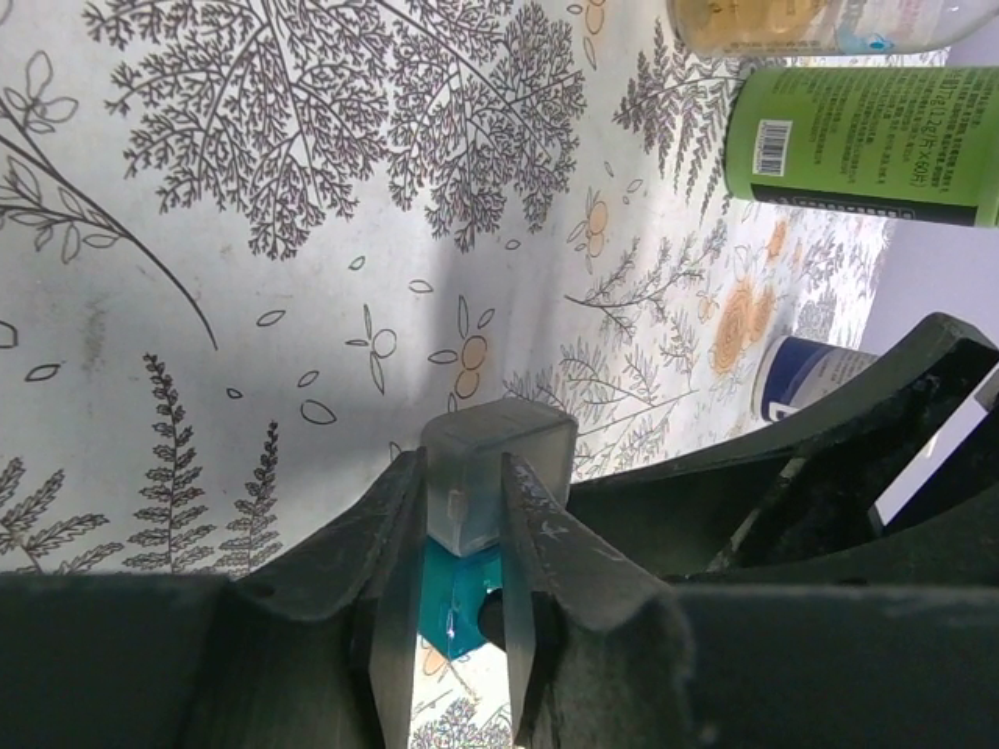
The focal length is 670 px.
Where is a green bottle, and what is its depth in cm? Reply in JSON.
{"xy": [926, 144], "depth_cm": 21.1}
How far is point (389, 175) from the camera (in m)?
0.131
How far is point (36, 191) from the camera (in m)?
0.087
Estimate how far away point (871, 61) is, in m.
0.369
